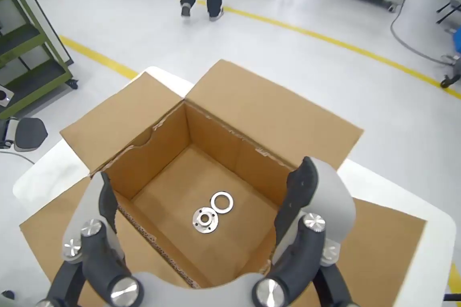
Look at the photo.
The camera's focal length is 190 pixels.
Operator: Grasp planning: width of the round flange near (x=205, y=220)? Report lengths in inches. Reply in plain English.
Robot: A grasp on the round flange near (x=205, y=220) requires a jaw opening of about 2.2 inches.
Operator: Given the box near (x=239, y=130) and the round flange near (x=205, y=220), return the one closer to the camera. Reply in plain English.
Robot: In this photo, of the box near (x=239, y=130) and the round flange near (x=205, y=220), the one closer to the camera is the box.
